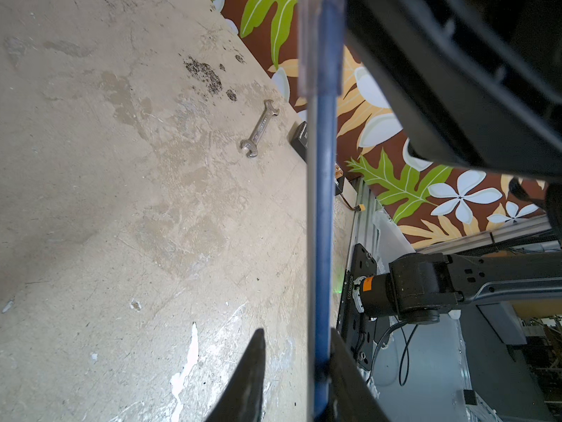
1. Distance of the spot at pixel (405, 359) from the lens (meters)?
About 0.46 metres.
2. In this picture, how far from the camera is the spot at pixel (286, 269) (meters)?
About 0.33 metres.
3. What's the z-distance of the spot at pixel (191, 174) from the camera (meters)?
About 0.28 metres.
